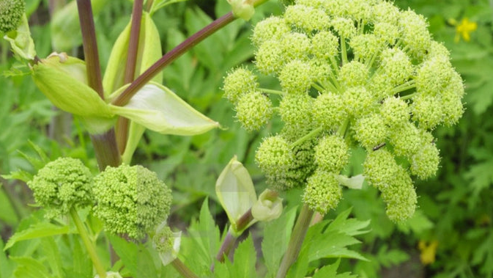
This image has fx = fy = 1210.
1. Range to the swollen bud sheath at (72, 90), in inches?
31.9
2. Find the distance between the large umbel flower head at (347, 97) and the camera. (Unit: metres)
0.769
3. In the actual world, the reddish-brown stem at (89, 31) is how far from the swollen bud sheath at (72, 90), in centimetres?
4.1
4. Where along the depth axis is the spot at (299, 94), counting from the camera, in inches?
30.6
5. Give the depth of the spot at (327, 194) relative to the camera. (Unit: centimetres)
76.2
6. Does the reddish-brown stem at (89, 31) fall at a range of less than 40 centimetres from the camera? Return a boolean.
False
